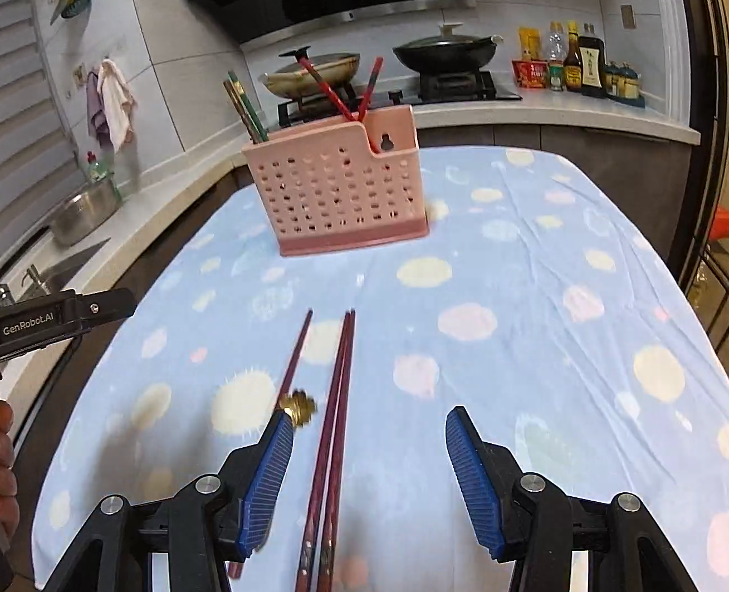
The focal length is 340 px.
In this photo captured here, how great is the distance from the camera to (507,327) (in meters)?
0.262

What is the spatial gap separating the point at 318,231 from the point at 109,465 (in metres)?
0.336

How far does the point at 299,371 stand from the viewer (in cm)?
27.2

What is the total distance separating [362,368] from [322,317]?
0.252 feet

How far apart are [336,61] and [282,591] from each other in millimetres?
1118

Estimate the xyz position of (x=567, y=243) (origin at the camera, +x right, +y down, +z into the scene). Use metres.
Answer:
(0.222, -0.063, 0.332)

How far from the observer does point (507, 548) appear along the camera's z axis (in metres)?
0.056

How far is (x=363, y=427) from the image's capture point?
8.71 inches

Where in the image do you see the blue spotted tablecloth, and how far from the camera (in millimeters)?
[534, 303], 274 millimeters

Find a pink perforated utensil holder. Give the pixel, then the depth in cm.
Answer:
(339, 191), 35.9 cm

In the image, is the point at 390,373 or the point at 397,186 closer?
the point at 390,373

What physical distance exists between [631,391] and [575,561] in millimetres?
130

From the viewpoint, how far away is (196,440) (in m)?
0.236

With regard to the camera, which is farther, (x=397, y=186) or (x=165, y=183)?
(x=165, y=183)

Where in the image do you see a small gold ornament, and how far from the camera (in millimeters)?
(301, 407), 233 millimeters

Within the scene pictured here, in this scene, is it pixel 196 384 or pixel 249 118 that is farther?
pixel 249 118

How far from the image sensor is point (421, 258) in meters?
0.357

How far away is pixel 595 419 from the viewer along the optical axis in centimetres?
18.2

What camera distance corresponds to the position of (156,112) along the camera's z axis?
75.3cm

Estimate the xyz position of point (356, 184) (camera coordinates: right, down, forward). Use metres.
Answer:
(-0.008, -0.119, 0.352)
